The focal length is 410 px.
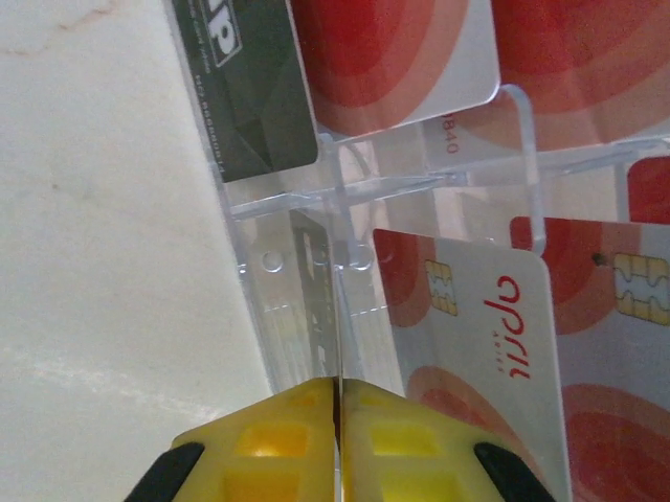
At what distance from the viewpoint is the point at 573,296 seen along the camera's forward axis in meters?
0.08

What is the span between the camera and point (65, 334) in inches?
5.02

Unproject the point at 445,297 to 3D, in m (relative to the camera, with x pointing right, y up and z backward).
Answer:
(0.024, -0.010, -0.086)

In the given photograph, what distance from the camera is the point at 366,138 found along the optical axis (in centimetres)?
8.5

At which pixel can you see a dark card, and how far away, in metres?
[246, 85], 0.092 metres

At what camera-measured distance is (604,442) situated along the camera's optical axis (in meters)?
0.08

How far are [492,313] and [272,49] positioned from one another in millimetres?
66

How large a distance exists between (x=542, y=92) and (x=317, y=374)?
4.28 inches

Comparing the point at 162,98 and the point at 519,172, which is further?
the point at 162,98

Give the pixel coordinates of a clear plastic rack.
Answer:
(440, 178)

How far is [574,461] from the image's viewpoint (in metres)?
0.09

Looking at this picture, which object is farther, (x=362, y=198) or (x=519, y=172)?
(x=362, y=198)

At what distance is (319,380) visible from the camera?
8.8 centimetres

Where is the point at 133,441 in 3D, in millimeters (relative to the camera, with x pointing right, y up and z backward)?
(-67, -64, -137)

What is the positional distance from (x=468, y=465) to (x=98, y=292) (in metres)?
0.12

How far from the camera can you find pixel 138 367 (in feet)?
0.43

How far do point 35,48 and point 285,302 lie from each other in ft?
0.33

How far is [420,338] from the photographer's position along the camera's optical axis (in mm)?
101

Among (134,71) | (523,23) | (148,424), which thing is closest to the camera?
(523,23)
